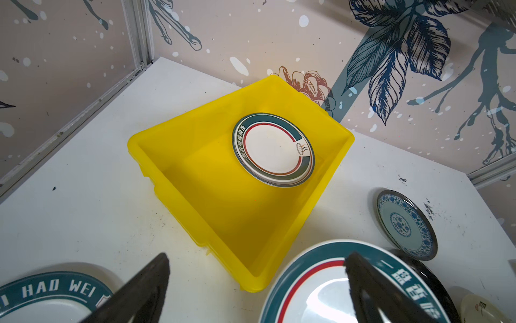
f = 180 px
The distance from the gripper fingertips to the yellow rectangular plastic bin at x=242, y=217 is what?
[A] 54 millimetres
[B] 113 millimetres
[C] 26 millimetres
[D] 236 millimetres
D
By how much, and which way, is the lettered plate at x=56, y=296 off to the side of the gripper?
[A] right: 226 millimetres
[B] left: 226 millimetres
B
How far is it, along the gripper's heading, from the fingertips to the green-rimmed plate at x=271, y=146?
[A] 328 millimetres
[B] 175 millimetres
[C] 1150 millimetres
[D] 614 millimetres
A
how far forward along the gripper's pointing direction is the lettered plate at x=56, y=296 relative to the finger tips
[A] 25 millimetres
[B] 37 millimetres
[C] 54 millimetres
C
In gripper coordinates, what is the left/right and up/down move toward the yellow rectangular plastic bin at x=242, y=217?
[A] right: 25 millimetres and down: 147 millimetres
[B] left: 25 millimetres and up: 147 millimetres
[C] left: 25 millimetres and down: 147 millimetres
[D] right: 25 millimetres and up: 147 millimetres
C
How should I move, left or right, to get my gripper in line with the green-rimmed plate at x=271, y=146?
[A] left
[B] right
B
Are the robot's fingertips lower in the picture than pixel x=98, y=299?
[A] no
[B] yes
A
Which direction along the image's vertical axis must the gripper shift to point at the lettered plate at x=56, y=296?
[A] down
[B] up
A
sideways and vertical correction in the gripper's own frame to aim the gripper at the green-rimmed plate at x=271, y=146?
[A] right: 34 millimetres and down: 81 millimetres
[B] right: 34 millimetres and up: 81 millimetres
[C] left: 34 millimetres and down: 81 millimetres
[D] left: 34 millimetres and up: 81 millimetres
A
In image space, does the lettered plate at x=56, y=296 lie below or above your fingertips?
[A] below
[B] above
A
